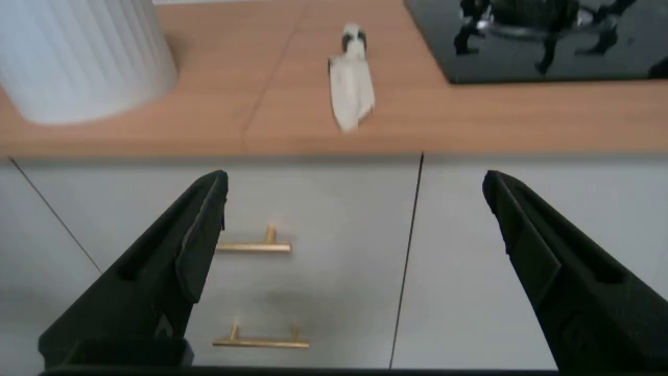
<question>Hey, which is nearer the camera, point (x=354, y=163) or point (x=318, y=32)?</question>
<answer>point (x=354, y=163)</answer>
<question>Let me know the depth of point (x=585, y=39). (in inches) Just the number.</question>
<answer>16.9</answer>
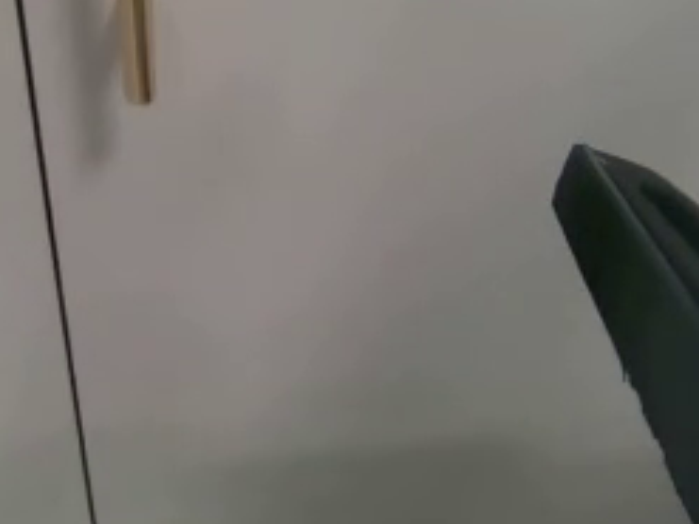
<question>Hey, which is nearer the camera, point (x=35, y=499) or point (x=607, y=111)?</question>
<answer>point (x=607, y=111)</answer>
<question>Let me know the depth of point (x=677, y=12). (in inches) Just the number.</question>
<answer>14.1</answer>
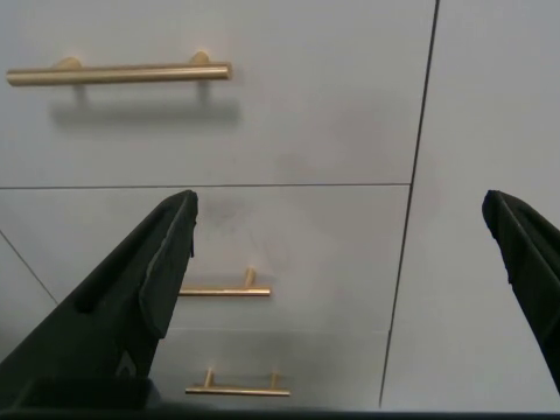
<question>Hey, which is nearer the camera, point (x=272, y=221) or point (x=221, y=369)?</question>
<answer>point (x=272, y=221)</answer>
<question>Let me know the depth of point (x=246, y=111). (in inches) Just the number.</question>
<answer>11.1</answer>
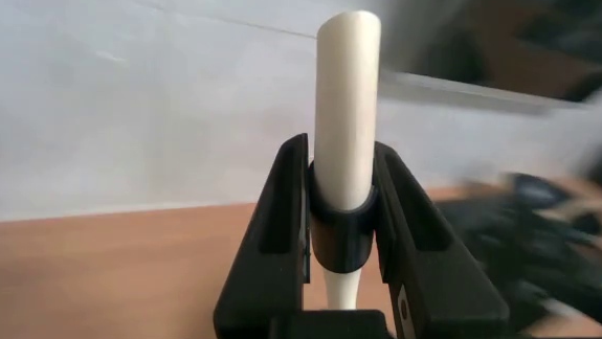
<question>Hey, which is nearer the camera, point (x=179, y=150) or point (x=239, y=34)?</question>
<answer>point (x=239, y=34)</answer>
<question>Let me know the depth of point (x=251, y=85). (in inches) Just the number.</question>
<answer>25.8</answer>
